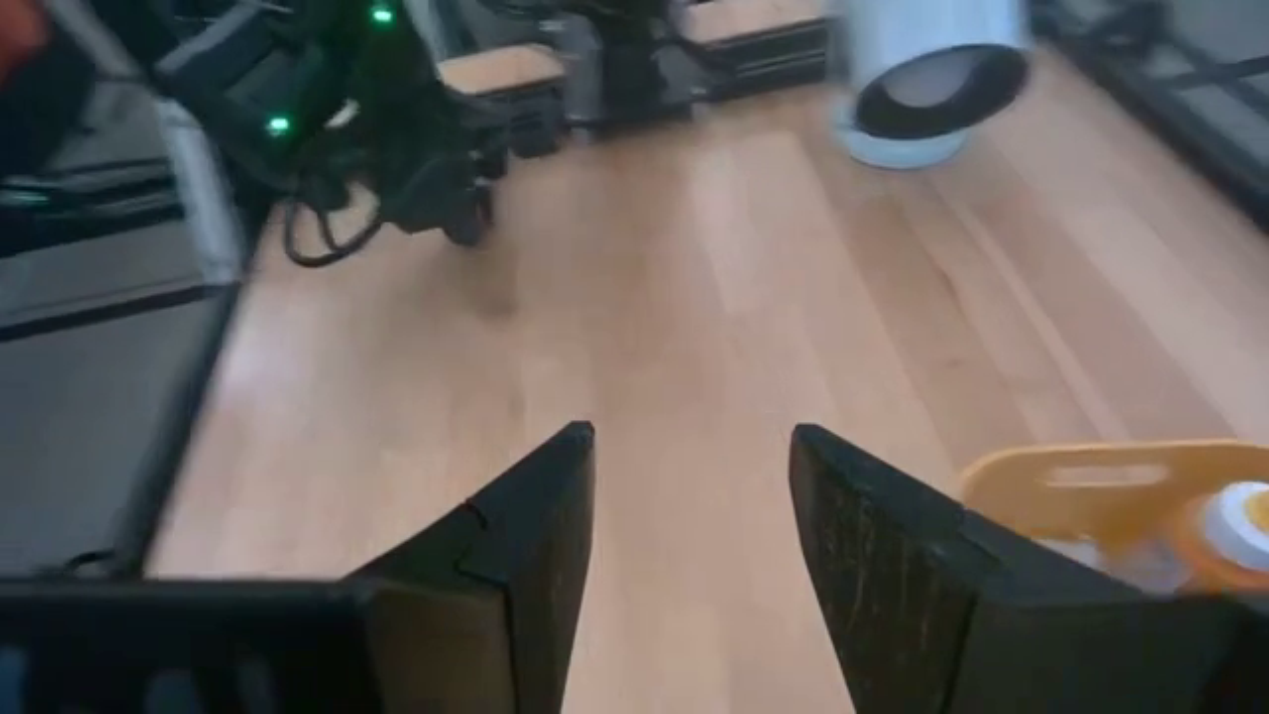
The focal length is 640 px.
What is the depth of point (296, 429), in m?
0.431
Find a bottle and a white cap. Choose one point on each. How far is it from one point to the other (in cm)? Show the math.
Bottle: pixel (1204, 556), depth ~ 22.5 cm
White cap: pixel (1236, 514), depth ~ 21.6 cm
Offset across the image ~ 1.7 cm
Depth offset = 22.5 - 21.6 = 0.9 cm
Total distance = sqrt(offset across the image**2 + depth offset**2) = sqrt(1.7**2 + 0.9**2) = 1.9 cm
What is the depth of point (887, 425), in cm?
36.2
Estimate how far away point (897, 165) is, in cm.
48.5
